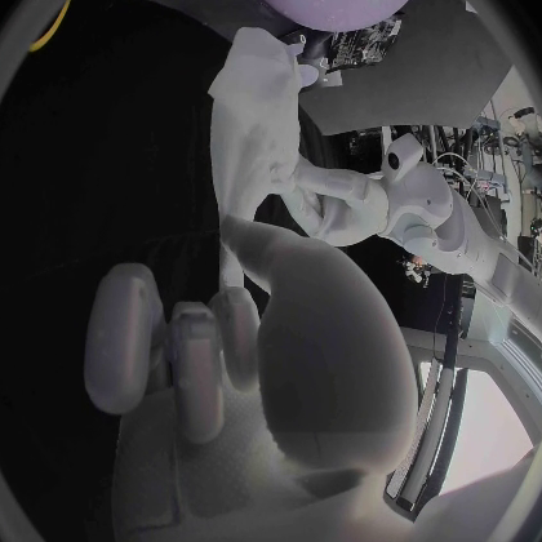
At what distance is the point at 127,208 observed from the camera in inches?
13.90

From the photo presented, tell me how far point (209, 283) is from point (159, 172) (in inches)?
13.29

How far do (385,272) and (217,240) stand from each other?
2.579 meters

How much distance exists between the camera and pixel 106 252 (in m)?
0.319

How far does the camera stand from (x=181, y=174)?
46.8 centimetres

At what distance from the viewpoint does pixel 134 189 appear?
36.3cm

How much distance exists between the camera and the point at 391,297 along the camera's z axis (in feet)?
7.614

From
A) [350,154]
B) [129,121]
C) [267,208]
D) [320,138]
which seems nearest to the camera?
[129,121]

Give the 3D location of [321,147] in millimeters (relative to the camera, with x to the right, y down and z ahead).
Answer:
(476, -917, 1442)

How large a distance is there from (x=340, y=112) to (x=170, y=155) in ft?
1.781

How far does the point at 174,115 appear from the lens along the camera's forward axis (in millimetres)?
415

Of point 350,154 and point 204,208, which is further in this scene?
point 350,154

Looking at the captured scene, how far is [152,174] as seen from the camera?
398mm

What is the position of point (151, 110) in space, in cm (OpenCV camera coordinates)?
(-33.9, -38.5, 35.6)

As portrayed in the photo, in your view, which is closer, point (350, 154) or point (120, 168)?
point (120, 168)

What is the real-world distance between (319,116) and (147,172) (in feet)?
1.818

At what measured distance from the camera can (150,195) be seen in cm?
40.1

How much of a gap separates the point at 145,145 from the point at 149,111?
9.0 centimetres

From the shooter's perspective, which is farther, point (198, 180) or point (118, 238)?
point (198, 180)

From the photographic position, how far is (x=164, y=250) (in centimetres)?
45.2

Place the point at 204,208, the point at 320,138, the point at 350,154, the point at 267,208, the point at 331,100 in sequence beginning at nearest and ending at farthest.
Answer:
the point at 331,100, the point at 204,208, the point at 267,208, the point at 320,138, the point at 350,154

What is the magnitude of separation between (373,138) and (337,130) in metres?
1.985

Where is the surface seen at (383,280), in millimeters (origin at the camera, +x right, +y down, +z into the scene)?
(1726, 95, 2351)
